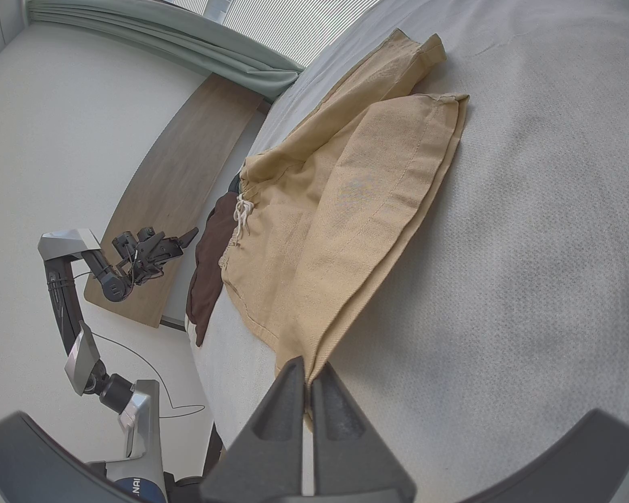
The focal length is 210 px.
| range to the spot at pixel column 229, row 131 | 105.5 centimeters |
| the spot at pixel column 468, row 171 vs the spot at pixel column 141, row 392 nearer camera | The spot at pixel column 468, row 171 |
| the spot at pixel column 392, row 362 range from camera | 10.2 centimeters |
| deeper object, the spot at pixel column 169, row 131 vs the spot at pixel column 482, row 309 | The spot at pixel column 169, row 131 |
| est. distance the spot at pixel column 468, row 171 to the spot at pixel column 392, row 362 | 11.8 centimeters |
| camera range to the spot at pixel column 322, row 61 | 65.7 centimeters |
| the spot at pixel column 322, row 61 / the spot at pixel column 482, row 309 distance | 97.6 centimeters |
